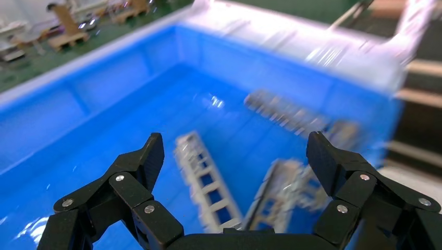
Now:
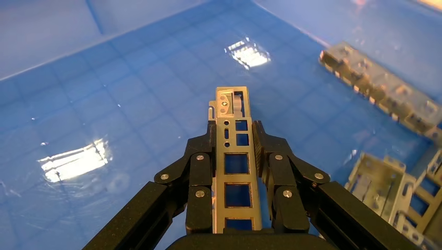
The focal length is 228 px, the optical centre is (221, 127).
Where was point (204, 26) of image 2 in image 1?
[163, 92]
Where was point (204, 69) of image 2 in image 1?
[167, 123]
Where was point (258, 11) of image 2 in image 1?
[201, 74]
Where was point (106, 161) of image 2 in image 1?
hidden
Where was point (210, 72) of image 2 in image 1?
[172, 125]
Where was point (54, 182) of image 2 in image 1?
hidden
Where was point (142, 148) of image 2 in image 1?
hidden
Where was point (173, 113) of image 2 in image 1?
hidden
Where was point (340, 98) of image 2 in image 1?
[263, 126]
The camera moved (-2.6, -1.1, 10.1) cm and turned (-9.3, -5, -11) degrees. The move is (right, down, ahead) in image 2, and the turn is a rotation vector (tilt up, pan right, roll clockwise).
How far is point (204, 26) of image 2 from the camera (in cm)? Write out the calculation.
In image 1: (163, 92)
Lens distortion: small
Corrected for the turn = (163, 92) rotated by (9.3, 5, 11) degrees = (193, 45)
Shift in y = 45 - 26 = 19 px
Pixels from centre = 45 - 127 = -82 px
Depth = (focal length × move down - pixels from centre × move ahead) / shift = (228 × (-1.1) - (-82) × 10.1) / 19 = (-250.8 - (-828.2)) / 19 = 577.4 / 19 = 30.4 cm
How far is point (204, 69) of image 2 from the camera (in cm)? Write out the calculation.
In image 1: (167, 123)
Lens distortion: small
Corrected for the turn = (167, 123) rotated by (9.3, 5, 11) degrees = (192, 78)
Shift in x = 192 - 204 = -12 px
Pixels from centre = 192 - 221 = -29 px
Depth = (focal length × move right - pixels from centre × move ahead) / shift = (228 × (-2.6) - (-29) × 10.1) / (-12) = (-592.8 - (-292.9)) / (-12) = -299.9 / (-12) = 25.0 cm
